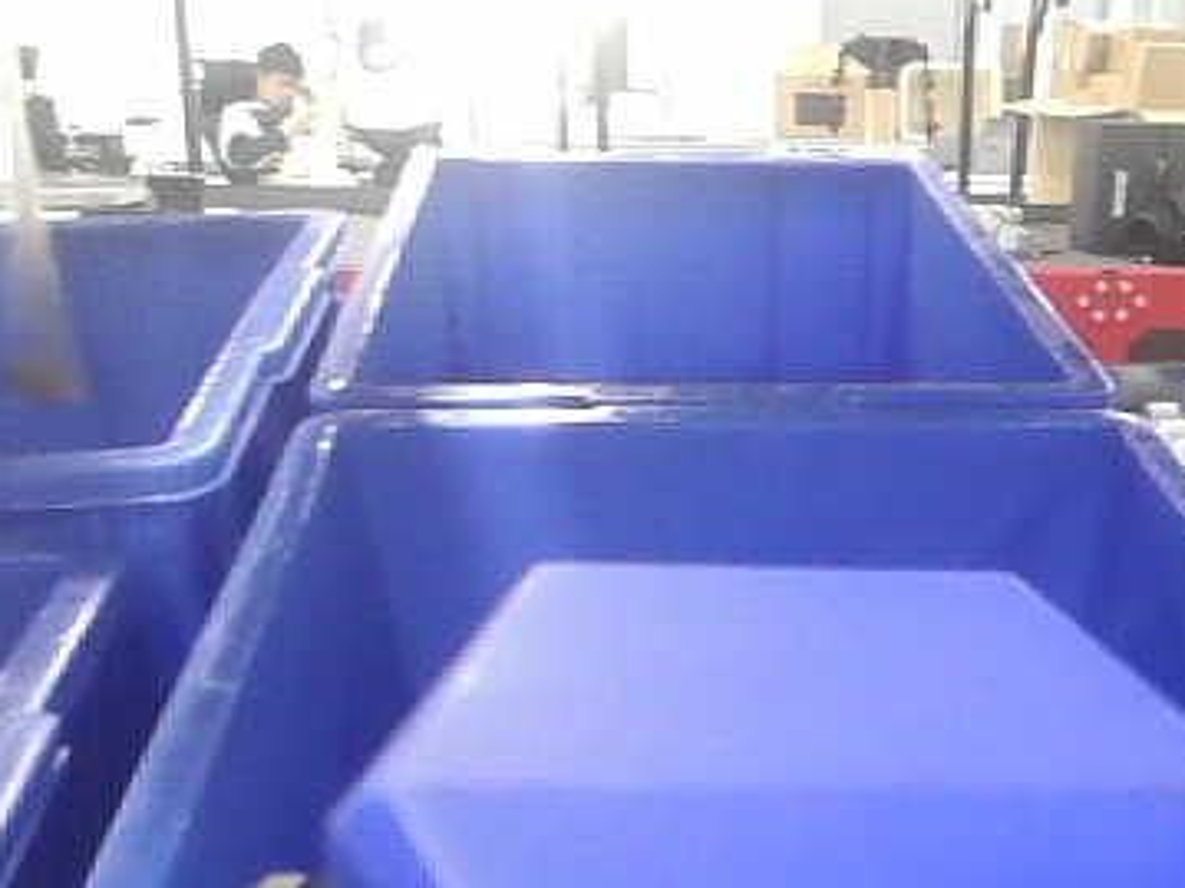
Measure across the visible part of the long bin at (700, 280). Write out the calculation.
Actual size ≈ 34.5 cm
Opposite edges: (361, 280), (1024, 280)
Size in pixels = 1024 - 361 = 663 px
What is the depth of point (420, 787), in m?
0.077
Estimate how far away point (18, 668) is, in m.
0.487
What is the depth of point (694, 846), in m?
0.073
